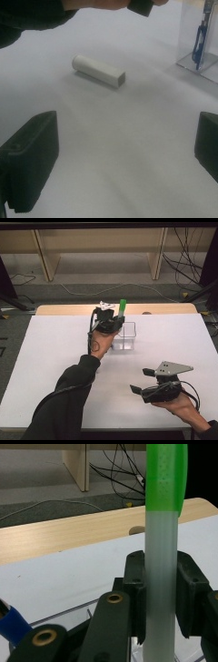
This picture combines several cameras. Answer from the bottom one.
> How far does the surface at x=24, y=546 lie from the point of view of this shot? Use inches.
12.8 inches.
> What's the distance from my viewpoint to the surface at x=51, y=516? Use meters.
1.471 meters.
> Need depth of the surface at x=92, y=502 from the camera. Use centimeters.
163.7 centimeters.
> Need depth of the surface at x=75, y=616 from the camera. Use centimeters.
22.8 centimeters.
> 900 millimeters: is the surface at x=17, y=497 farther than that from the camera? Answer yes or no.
Yes.
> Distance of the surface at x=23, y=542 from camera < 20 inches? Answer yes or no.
Yes.
